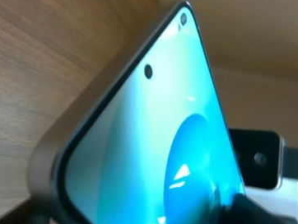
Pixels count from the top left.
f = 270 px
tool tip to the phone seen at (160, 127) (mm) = 38
